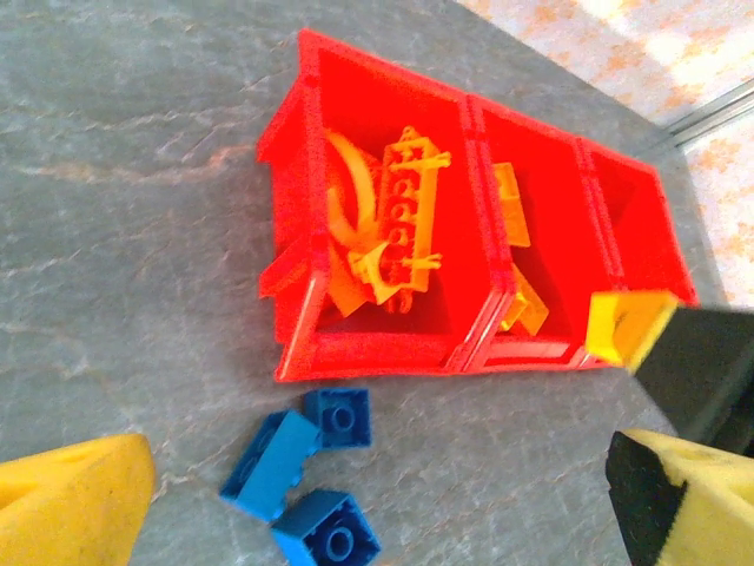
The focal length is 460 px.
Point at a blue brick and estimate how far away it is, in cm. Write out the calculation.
Position in the image: (268, 468)
Opposite edges: (245, 511), (304, 418)
Apparent size = √((304 − 245)² + (511 − 418)²) = 110 px
Physical size ≈ 4.9 cm
Distance = focal length × physical size / apparent size = 460 × 4.9 / 110 = 20.5 cm
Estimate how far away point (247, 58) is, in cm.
32.0
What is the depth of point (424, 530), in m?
0.28
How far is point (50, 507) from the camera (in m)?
0.07
